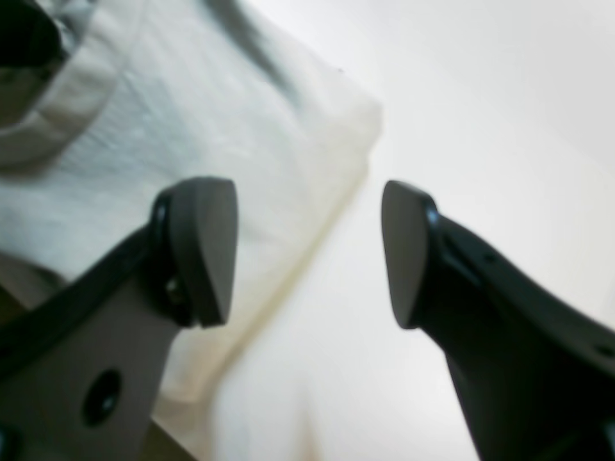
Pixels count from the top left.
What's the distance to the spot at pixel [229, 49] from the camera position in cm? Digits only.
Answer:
20.1
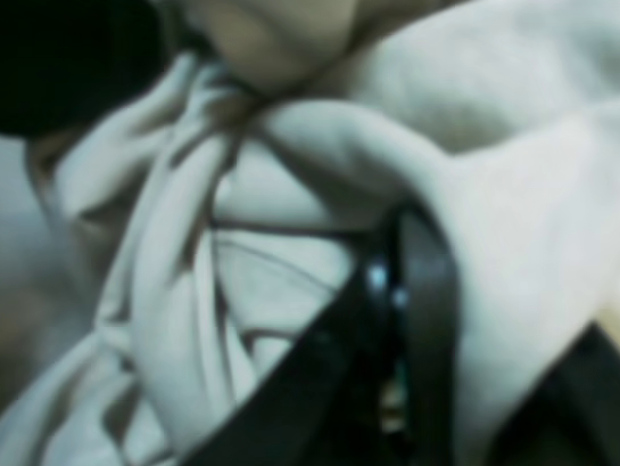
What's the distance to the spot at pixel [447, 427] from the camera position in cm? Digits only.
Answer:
8.9
